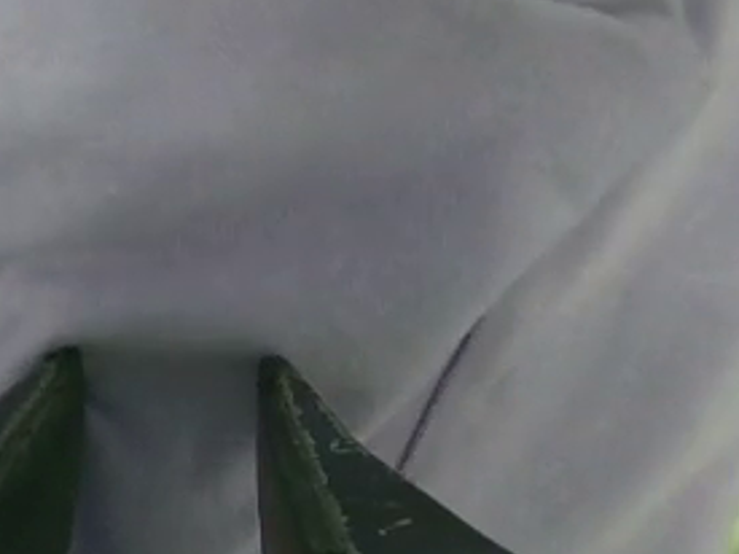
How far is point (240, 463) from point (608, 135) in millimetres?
74

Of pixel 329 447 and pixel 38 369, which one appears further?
pixel 38 369

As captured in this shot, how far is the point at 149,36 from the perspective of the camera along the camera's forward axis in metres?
0.137

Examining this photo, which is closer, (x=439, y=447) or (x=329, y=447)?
(x=329, y=447)

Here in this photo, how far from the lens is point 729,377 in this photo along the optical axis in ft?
0.615

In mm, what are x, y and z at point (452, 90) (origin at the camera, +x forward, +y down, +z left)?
(152, -27, -11)

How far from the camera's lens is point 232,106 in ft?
0.466

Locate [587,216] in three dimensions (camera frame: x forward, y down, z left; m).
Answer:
(0.168, -0.009, -0.033)

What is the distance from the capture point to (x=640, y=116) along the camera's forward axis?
0.165 m

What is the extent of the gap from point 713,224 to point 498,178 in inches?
1.71

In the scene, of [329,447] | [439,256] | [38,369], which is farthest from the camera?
[439,256]

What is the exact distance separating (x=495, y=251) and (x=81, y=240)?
0.200ft

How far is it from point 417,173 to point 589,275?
36 millimetres

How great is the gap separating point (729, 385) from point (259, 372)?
3.33 inches

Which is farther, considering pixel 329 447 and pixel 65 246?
pixel 65 246

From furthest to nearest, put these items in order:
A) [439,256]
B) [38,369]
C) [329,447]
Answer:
[439,256]
[38,369]
[329,447]

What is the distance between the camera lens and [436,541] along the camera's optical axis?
8.6 centimetres

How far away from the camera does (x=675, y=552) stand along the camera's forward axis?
0.196 m

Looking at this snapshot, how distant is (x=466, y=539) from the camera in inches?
3.48

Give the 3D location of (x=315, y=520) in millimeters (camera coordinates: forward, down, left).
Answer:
(90, 21, 5)

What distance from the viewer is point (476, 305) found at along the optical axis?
16.3 centimetres

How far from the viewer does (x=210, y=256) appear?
14.7 centimetres

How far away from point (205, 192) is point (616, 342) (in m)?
0.074
